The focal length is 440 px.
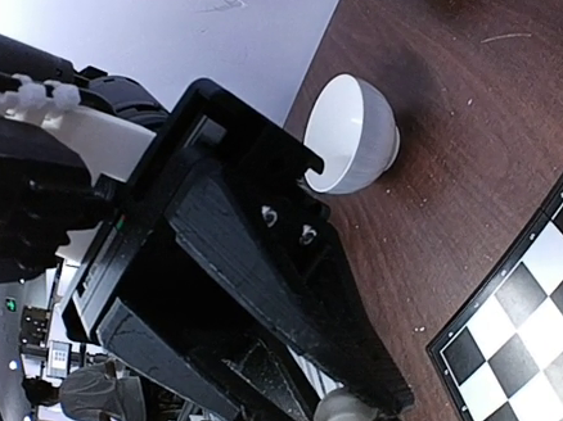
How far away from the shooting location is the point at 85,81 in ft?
0.570

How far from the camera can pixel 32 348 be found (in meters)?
3.313

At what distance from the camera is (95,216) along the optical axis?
0.120m

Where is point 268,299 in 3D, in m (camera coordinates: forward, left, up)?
(0.103, 0.003, -0.021)

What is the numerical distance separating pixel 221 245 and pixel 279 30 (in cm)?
64.9

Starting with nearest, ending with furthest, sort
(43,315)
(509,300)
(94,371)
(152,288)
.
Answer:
(152,288), (509,300), (94,371), (43,315)

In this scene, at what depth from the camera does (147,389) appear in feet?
9.193

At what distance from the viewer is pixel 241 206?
0.109 metres

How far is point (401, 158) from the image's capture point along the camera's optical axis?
0.410 m

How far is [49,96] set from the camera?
0.320 ft

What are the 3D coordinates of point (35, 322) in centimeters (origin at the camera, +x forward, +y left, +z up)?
(344.1, 222.5, -102.3)

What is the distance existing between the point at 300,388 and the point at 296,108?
2.001ft

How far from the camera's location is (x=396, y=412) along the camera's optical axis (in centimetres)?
9.6

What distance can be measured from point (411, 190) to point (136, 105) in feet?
0.904

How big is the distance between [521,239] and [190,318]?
0.212 meters

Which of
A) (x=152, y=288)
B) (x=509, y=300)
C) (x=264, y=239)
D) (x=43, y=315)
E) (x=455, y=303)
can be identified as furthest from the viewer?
(x=43, y=315)

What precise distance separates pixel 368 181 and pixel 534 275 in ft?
0.641

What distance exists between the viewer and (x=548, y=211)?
22.9 centimetres

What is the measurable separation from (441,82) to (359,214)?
0.168 m

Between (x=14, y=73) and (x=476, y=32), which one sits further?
(x=476, y=32)

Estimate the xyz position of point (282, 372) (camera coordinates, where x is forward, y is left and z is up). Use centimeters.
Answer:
(13.4, 0.0, -5.2)

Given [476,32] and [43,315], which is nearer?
[476,32]

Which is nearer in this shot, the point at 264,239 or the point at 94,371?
the point at 264,239
